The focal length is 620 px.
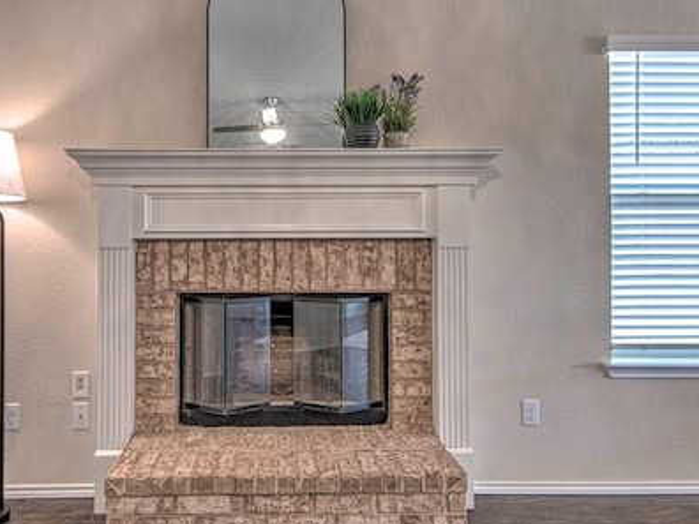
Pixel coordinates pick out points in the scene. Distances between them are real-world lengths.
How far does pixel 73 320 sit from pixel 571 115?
7.84 feet

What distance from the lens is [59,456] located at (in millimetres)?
2666

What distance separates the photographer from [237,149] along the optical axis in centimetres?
259

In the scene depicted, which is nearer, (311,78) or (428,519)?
(428,519)

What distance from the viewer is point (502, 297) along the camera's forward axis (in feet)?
9.48

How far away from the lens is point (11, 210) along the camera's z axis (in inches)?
102

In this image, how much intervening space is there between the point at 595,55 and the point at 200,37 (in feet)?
5.78

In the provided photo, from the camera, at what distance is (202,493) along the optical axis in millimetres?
2183

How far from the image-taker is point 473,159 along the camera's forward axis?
2587mm

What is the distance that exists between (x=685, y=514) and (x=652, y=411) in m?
0.42

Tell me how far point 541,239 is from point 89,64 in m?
2.15

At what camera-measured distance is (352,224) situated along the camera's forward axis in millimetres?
2600

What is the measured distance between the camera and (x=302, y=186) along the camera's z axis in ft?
8.41

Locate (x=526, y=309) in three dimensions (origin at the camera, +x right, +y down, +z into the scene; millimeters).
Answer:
(777, 207, 2905)

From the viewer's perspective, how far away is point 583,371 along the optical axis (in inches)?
116

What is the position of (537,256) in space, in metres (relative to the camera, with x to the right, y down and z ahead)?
(0.82, -0.03, 2.90)

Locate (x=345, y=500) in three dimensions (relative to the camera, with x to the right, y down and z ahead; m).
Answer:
(-0.02, 0.84, 2.26)

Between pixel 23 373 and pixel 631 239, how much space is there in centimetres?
277

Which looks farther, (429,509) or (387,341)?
(387,341)

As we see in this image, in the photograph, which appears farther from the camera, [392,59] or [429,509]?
[392,59]

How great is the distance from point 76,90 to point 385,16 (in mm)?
1412
